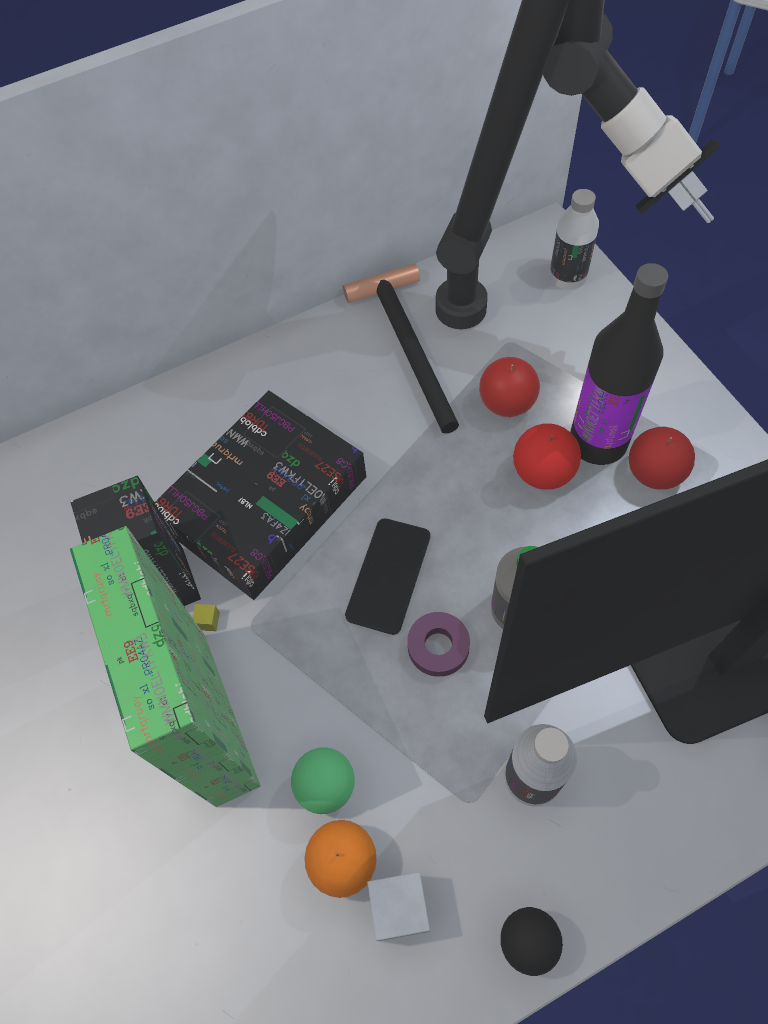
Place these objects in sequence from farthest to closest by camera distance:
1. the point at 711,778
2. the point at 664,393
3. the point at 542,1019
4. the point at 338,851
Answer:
the point at 542,1019 > the point at 664,393 > the point at 711,778 > the point at 338,851

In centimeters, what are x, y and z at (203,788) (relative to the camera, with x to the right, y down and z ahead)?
(-17.7, 27.1, 81.9)

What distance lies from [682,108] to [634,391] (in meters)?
1.979

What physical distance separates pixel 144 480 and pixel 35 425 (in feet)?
0.603

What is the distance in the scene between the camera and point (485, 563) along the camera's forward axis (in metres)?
1.016

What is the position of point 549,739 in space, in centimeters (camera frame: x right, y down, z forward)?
(15.0, 20.6, 75.8)

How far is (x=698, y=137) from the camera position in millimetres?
2425

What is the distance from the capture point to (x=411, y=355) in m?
1.140

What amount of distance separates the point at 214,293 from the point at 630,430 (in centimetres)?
56.4

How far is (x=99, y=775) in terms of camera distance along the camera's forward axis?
924mm

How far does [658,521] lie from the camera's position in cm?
49.9

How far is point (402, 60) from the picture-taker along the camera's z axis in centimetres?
96.0

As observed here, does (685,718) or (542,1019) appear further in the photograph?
(542,1019)

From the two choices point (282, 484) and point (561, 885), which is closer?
point (561, 885)

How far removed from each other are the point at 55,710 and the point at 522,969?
573mm

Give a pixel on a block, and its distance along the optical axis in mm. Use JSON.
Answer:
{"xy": [398, 906], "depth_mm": 801}

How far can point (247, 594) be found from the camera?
1008 mm

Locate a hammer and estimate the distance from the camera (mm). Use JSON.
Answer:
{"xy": [406, 335], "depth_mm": 1153}

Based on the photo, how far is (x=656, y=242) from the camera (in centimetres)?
224.5
